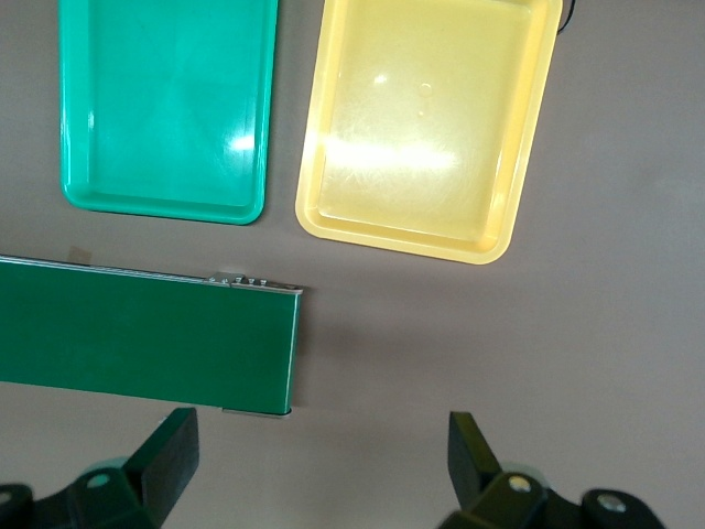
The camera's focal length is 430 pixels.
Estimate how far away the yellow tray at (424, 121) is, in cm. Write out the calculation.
True span ≈ 26.3 cm
Edge pixels: (311, 100), (533, 135)
Apparent span = sqrt((533 - 311)^2 + (135 - 100)^2) = 225 px
Distance from the camera = focal length * true span / apparent span = 430 * 26.3 / 225 = 50.3 cm
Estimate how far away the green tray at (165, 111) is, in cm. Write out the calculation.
True span ≈ 25.3 cm
Edge pixels: (61, 112), (269, 112)
Apparent span = 269 - 61 = 208 px
Distance from the camera = focal length * true span / apparent span = 430 * 25.3 / 208 = 52.3 cm
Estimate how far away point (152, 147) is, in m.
0.535
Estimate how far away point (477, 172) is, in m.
0.531
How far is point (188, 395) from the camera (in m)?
0.510
